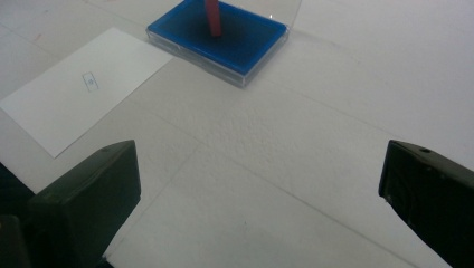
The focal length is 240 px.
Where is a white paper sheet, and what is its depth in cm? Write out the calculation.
Location: (58, 106)
Edges: (25, 131), (136, 38)
Size in pixels = sqrt((136 - 25)^2 + (131 - 38)^2) = 145 px
Real size ≈ 14.8 cm
Depth = focal length * real size / size in pixels = 240 * 14.8 / 145 = 24.5 cm
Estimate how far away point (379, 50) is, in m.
0.261
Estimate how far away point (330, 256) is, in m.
0.161
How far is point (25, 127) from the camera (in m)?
0.228
